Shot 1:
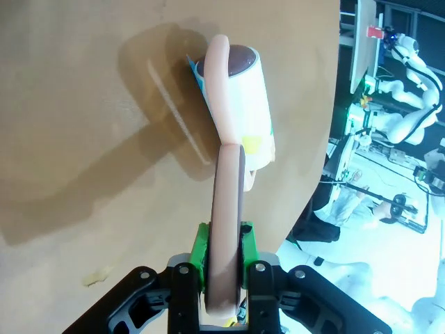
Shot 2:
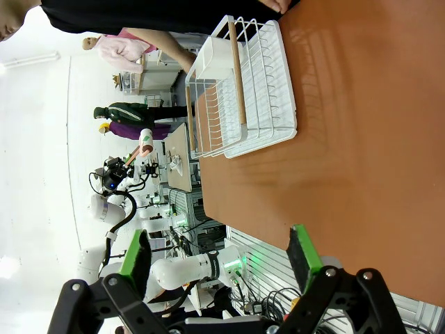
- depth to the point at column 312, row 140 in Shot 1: 504 millimeters
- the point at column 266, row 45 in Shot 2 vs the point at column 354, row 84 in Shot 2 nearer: the point at column 354, row 84 in Shot 2
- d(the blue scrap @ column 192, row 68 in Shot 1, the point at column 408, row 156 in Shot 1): 4744 millimeters
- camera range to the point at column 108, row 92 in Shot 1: 126 millimeters
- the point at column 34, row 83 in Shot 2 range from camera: 2885 millimeters
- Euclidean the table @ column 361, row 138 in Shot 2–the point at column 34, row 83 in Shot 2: 4191 millimeters
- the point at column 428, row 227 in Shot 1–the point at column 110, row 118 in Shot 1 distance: 4009 millimeters
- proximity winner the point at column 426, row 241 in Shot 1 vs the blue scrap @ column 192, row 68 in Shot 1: the blue scrap @ column 192, row 68 in Shot 1
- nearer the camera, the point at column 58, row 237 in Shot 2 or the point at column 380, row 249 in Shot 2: the point at column 380, row 249 in Shot 2
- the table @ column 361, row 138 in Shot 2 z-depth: 398 millimeters
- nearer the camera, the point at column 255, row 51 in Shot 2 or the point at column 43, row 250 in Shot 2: the point at column 255, row 51 in Shot 2
